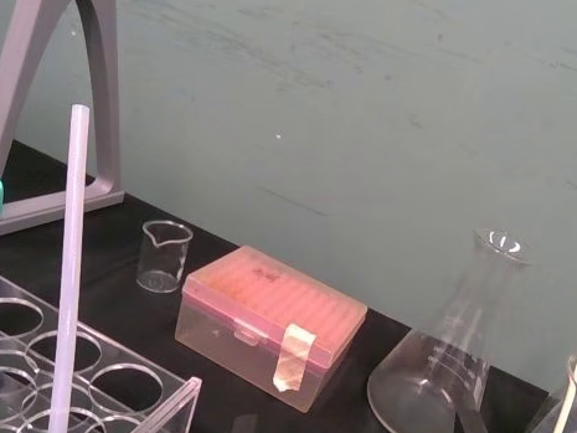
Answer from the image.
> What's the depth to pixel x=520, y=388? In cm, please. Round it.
Roughly 42 cm.
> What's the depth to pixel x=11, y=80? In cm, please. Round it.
Roughly 38 cm.
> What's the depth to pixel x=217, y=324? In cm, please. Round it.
Roughly 34 cm.
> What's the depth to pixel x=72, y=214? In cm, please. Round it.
Roughly 20 cm.
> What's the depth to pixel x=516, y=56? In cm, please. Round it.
Roughly 61 cm.
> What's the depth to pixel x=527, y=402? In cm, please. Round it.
Roughly 40 cm.
